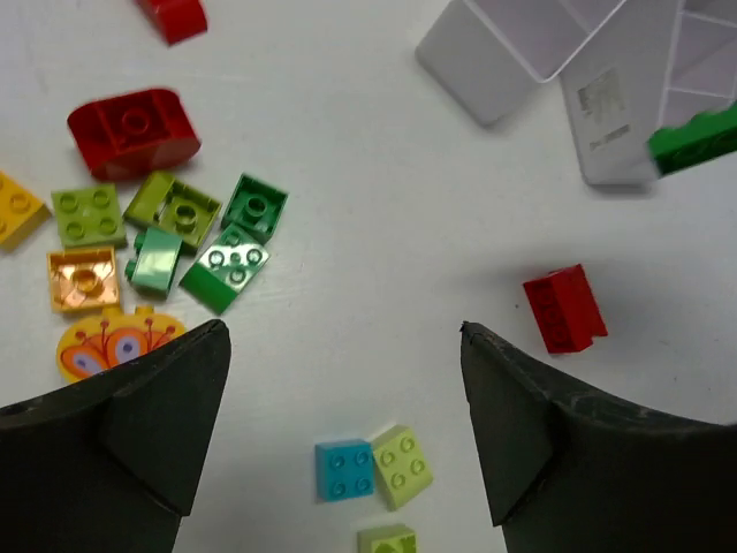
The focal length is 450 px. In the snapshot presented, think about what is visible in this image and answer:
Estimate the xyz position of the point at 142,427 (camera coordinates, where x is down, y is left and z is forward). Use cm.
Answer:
(3.0, 4.5, 9.3)

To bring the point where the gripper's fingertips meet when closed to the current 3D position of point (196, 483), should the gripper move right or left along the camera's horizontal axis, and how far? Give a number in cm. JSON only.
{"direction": "left", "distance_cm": 3.9}

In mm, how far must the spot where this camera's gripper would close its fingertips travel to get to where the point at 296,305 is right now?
182

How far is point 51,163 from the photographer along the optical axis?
28.5cm

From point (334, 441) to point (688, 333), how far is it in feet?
1.406

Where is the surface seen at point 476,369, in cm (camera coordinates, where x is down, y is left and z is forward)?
(2.6, -3.4, 13.1)

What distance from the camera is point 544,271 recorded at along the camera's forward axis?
0.433 metres

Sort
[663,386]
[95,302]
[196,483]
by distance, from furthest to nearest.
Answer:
1. [663,386]
2. [95,302]
3. [196,483]

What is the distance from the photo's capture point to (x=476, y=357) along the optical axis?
0.431 feet

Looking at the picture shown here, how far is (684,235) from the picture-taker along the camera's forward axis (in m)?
0.541

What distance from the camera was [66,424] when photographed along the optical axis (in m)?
0.070

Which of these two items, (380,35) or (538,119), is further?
(538,119)

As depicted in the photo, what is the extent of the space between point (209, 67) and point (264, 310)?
19.5 centimetres

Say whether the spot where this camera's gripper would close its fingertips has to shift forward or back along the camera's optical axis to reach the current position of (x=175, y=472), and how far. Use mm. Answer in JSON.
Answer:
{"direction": "back", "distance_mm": 40}

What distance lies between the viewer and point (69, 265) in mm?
260

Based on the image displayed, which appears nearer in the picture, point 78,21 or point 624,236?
point 78,21

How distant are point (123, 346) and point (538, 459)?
9.39 inches

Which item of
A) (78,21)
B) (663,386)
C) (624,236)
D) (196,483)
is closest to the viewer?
(196,483)

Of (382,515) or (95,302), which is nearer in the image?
(95,302)

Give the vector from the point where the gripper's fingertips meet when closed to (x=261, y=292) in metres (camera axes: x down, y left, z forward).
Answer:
(-0.009, 0.064, 0.169)

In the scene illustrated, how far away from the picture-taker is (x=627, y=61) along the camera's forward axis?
0.423m

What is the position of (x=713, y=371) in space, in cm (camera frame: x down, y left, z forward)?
(10.1, -39.4, 49.9)

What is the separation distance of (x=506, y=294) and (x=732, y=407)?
324 millimetres

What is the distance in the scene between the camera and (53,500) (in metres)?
0.067

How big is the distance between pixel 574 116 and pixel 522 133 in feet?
0.215

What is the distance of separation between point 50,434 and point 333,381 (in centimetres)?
26.3

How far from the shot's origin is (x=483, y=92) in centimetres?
39.9
